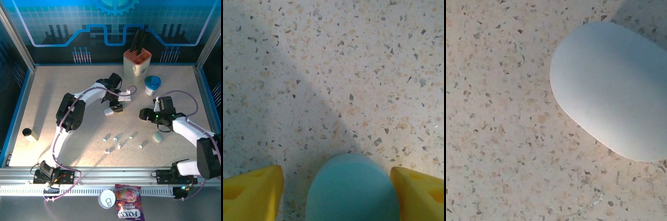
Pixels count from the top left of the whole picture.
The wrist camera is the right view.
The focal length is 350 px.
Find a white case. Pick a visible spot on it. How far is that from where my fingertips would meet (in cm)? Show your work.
Where the fingertips would meet: at (548, 197), depth ~ 9.3 cm
White case: at (627, 92), depth ~ 12.2 cm
Ahead = object depth - fingertip depth = 12.2 - 9.3 = 2.9 cm
Right of the fingertips ~ 2.8 cm
Down from the fingertips ~ -2.6 cm
Straight-line distance = sqrt(ahead**2 + right**2 + down**2) = sqrt(2.9**2 + 2.8**2 + (-2.6)**2) = 4.8 cm
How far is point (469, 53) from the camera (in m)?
0.192
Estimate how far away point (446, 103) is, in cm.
19.7
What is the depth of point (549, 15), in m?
0.169
